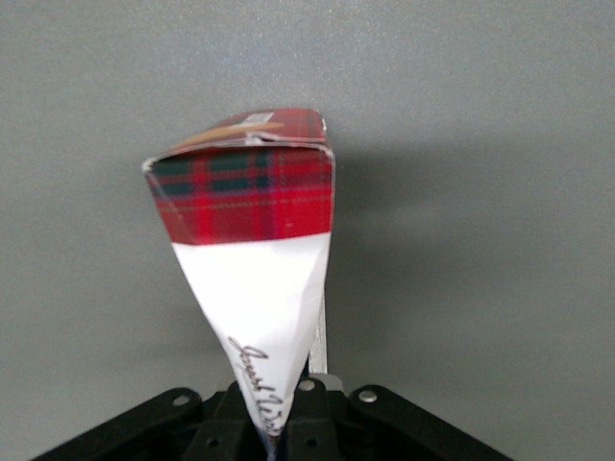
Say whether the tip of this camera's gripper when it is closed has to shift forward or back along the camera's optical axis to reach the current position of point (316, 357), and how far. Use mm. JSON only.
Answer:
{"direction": "forward", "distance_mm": 55}

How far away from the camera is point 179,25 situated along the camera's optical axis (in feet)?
0.538

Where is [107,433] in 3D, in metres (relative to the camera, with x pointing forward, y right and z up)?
(0.095, -0.052, -0.051)

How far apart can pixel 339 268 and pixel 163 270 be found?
0.316ft

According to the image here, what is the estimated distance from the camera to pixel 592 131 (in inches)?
7.05

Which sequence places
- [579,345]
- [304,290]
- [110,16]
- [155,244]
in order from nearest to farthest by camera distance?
1. [304,290]
2. [110,16]
3. [155,244]
4. [579,345]

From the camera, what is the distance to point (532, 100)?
0.572 ft

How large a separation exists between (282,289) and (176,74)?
0.423 feet

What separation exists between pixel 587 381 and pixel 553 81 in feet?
0.599

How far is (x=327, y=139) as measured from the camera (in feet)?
0.590

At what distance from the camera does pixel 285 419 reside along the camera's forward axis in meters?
0.106

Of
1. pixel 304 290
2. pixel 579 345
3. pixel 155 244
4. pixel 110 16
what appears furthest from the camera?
pixel 579 345

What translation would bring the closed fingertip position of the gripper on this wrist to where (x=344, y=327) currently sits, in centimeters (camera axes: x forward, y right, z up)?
(5.4, 3.2, -0.1)

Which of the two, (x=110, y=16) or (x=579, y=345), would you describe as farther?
(x=579, y=345)

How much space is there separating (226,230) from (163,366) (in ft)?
0.574

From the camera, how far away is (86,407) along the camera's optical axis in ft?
0.777

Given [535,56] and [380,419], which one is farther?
[535,56]

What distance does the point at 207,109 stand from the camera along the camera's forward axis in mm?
176

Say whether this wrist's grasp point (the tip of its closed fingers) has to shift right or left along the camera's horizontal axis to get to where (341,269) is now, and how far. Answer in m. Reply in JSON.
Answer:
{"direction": "right", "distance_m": 0.029}

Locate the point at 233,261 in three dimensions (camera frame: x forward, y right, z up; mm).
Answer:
(90, -18, -6)

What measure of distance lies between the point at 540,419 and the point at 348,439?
20.2 cm

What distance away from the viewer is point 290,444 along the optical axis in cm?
8.4

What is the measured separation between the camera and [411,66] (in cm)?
17.0

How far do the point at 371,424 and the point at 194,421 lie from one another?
0.164 ft

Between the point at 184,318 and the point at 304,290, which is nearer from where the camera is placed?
the point at 304,290

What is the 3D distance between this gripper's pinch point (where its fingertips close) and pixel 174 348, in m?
0.091

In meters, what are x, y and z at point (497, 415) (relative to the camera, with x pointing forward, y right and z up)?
(0.239, 0.121, -0.116)
